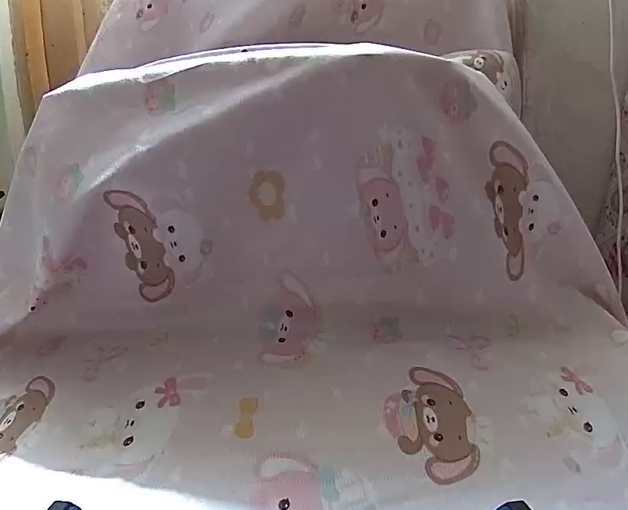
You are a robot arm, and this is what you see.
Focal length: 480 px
Q1. the camera and the point at (127, 274) more than 60 cm apart? (yes/no)
A1. No

Q2. Let me know the depth of the point at (142, 180). Answer in cm.
A2. Relative to the camera, the point at (142, 180) sits at a depth of 28.1 cm.

Q3. Depth to the point at (507, 483), please. Answer in cm.
A3. The depth of the point at (507, 483) is 20.2 cm.

